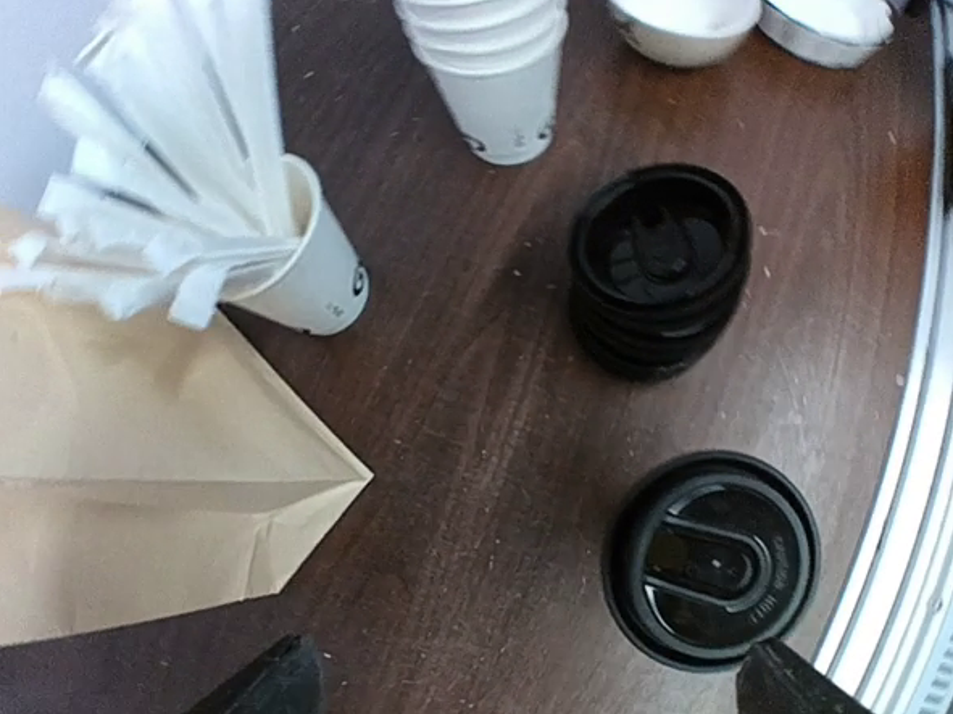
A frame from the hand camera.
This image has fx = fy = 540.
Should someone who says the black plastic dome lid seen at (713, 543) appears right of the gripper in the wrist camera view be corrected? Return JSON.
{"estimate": "no"}
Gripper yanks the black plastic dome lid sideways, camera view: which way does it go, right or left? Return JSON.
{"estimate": "left"}
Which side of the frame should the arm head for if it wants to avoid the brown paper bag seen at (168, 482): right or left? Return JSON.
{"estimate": "right"}
